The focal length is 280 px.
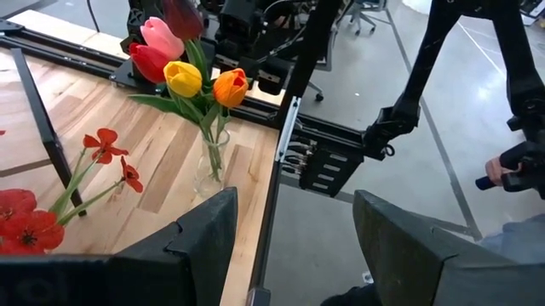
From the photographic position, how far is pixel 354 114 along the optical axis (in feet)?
8.177

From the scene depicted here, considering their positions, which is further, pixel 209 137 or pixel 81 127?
pixel 81 127

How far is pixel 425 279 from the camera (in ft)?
0.210

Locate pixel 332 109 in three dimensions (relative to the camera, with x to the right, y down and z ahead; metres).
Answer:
(0.518, -0.411, 2.453)

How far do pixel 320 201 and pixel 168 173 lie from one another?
52.03 inches

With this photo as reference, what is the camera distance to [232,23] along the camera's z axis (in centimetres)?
39.8

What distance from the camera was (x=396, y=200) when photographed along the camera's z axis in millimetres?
1916

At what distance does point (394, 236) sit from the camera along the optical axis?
7.6cm

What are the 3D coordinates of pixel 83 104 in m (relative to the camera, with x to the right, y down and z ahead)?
(-0.418, -0.112, 0.599)

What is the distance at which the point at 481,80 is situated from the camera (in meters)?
3.867

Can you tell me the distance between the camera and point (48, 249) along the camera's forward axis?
0.185 metres

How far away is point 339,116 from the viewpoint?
2400mm

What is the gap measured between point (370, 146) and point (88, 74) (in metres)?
0.722

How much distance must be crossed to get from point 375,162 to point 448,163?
0.765 m

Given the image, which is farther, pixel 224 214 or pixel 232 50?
pixel 232 50

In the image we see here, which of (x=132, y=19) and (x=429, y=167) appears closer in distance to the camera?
(x=132, y=19)

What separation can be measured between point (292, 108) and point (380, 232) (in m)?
0.561
